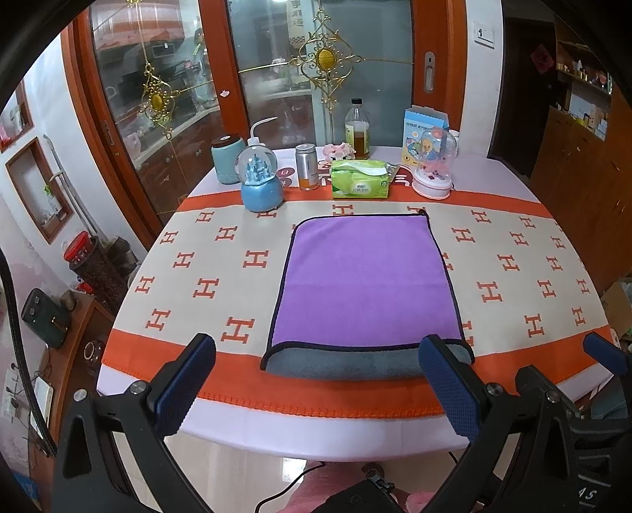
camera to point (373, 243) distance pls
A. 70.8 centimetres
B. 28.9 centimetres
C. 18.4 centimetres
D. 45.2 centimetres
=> D
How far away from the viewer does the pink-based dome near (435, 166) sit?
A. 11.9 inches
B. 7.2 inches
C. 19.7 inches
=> C
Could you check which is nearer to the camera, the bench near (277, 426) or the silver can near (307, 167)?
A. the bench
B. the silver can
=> A
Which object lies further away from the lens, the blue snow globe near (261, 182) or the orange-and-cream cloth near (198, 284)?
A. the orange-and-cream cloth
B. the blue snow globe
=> B
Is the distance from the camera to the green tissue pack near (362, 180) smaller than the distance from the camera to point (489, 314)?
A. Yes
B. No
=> B
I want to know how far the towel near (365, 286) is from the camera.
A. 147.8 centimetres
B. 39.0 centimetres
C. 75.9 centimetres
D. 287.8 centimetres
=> B
